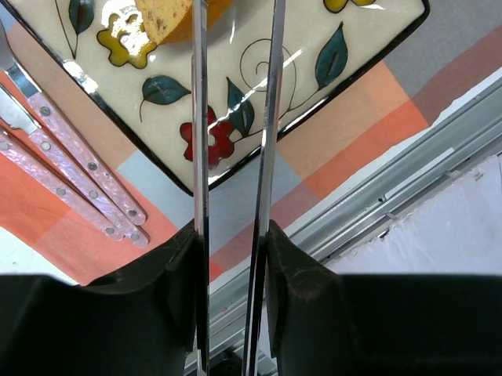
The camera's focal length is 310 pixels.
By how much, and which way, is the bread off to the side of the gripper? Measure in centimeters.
left 4.2

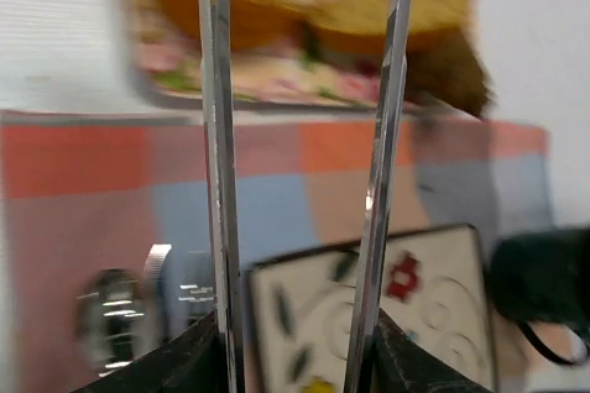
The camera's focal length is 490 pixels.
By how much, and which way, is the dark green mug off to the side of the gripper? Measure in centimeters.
right 19.6

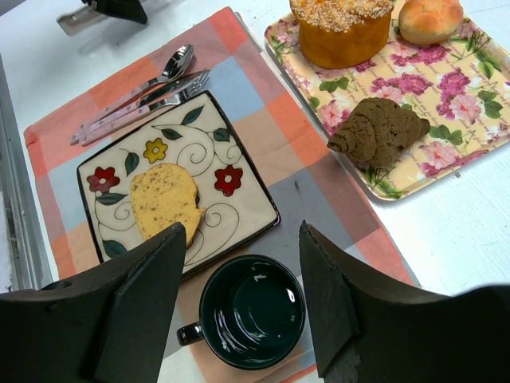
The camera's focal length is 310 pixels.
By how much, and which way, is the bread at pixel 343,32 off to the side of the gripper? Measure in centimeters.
right 10.1

